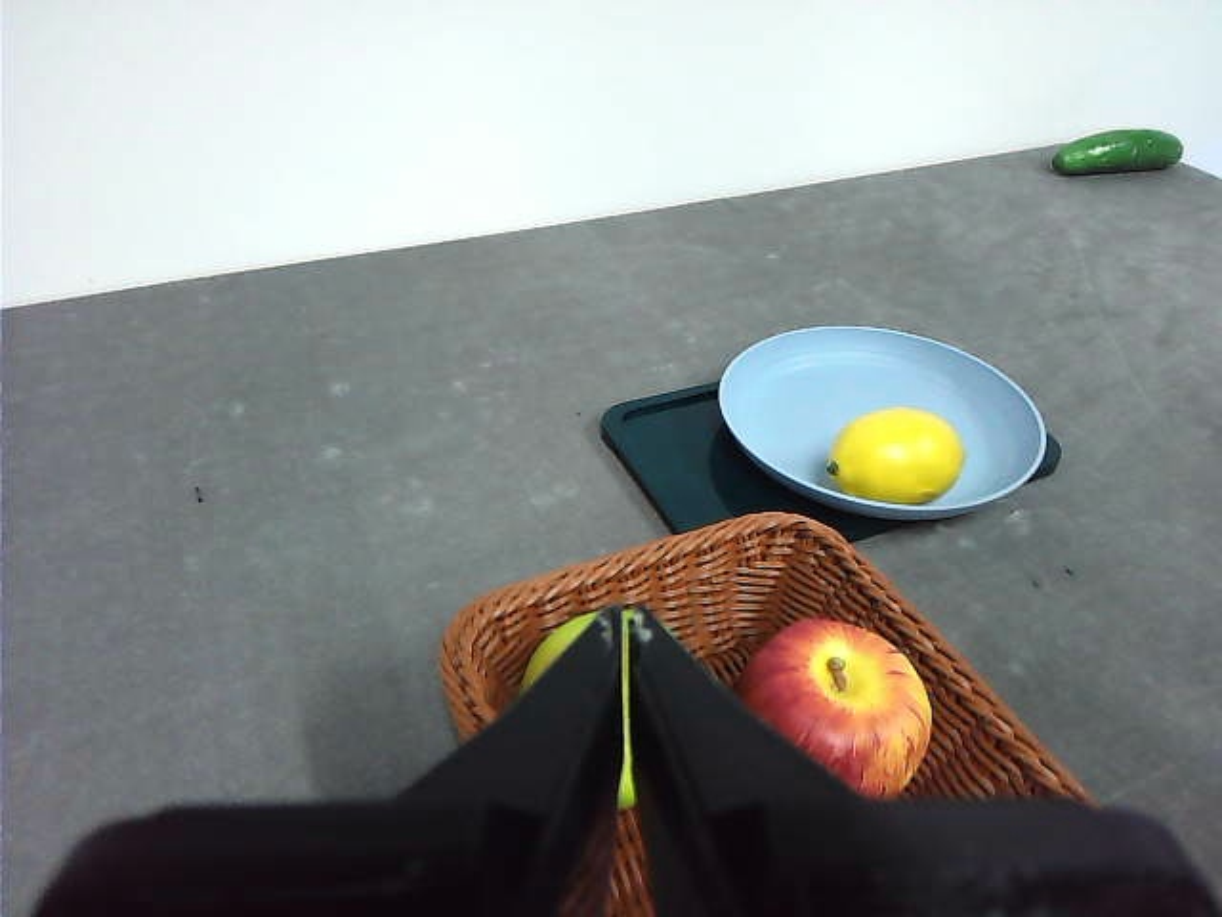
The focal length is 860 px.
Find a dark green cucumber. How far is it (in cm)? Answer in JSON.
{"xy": [1117, 151], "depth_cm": 94.7}
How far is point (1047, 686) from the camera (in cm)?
42.7
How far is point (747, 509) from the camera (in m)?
0.51
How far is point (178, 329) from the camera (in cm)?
65.3
